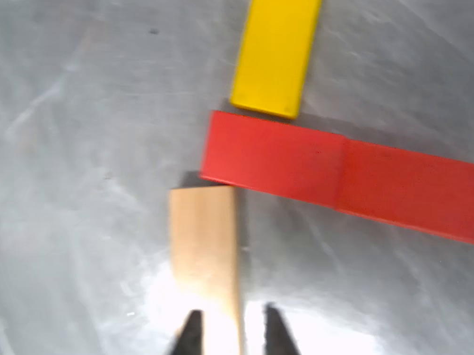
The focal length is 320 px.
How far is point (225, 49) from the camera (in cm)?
16.0
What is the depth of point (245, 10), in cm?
15.9
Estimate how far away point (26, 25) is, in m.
0.179
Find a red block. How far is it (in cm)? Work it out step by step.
Pixel: (272, 157)
Edges: (206, 144), (341, 172)
Size in the image = √((341 - 206)² + (172 - 144)²) = 138 px
Actual size ≈ 5.9 cm
Distance from the camera = focal length · actual size / size in the image = 320 · 5.9 / 138 = 13.7 cm
